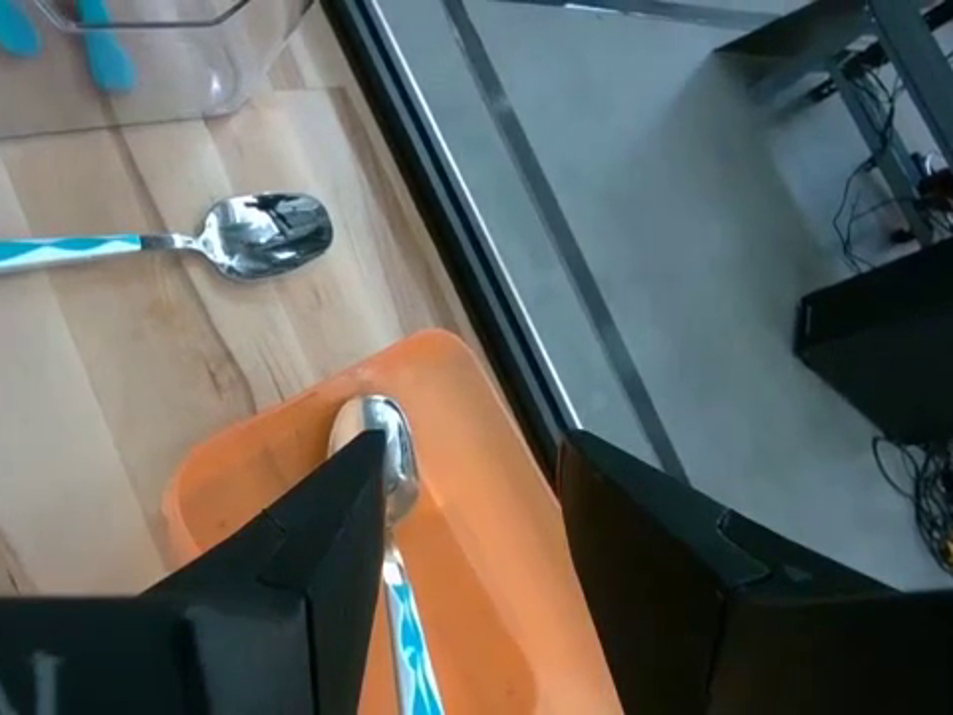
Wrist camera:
Quick one: depth of the light-blue patterned handle at (408, 632)?
Approximately 23.2 centimetres
can u tell if the light-blue patterned handle at (408, 632) is left or right of gripper
Left
Find: distance between gripper tips and the orange tray at (479, 519).
Approximately 18.7 centimetres
Find the gripper-frame vertical offset from the pointing axis to the light-blue patterned handle at (408, 632).
12.1 centimetres down
